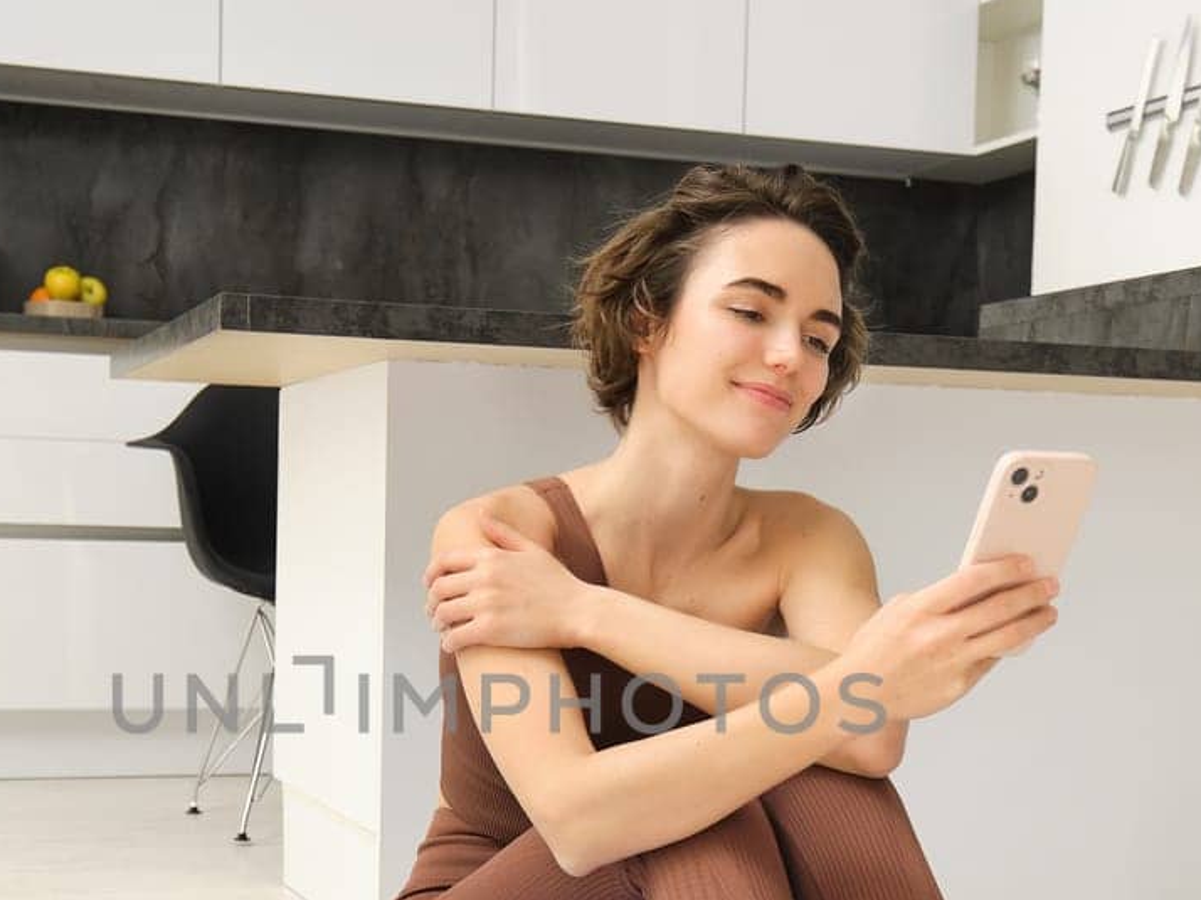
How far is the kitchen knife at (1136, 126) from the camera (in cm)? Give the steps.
Edges: (1160, 38), (1116, 195)
True size across the line of sight ≈ 36.3 cm
Size in pixels = sqrt((1160 - 1116)^2 + (195 - 38)^2) = 163 px
Focal length ≈ 2020 px
Depth = focal length * true size / size in pixels = 2020 * 36.3 / 163 = 449.9 cm
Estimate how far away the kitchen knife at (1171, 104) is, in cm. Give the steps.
Edges: (1191, 18), (1155, 189)
True size across the line of sight ≈ 37.7 cm
Size in pixels = sqrt((1191 - 1155)^2 + (189 - 18)^2) = 175 px
Depth = focal length * true size / size in pixels = 2020 * 37.7 / 175 = 435.2 cm
